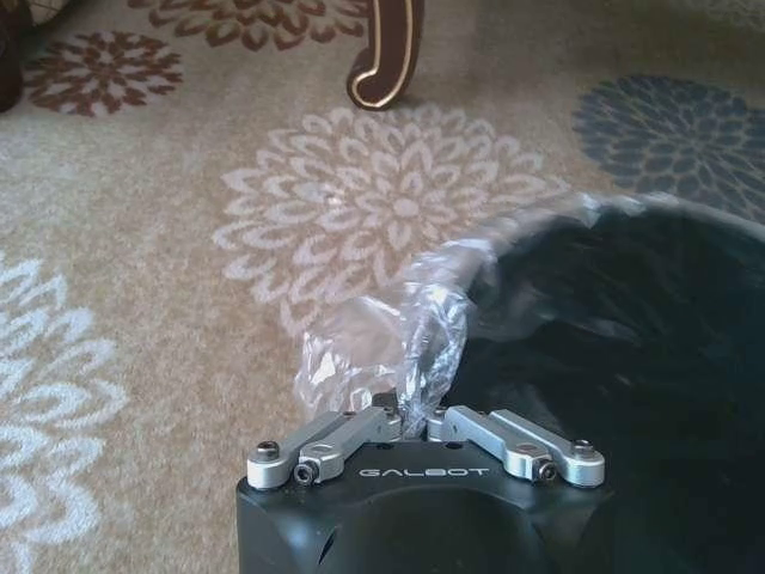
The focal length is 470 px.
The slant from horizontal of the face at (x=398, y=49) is 89°.
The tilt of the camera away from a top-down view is 35°.
